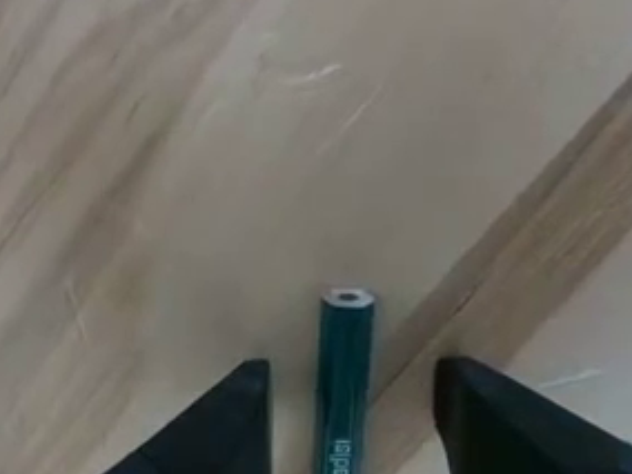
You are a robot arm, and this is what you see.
[INFO] distance camera to the spot at <559, 443>: 75 millimetres
[INFO] distance camera to the spot at <41, 257>: 103 millimetres
[INFO] estimated depth of the spot at <163, 390>: 109 millimetres
[INFO] distance between the spot at <559, 443> and the spot at <225, 390>: 40 millimetres
[INFO] estimated depth of the spot at <105, 239>: 102 millimetres
[INFO] the spot at <225, 390> depth: 90 millimetres
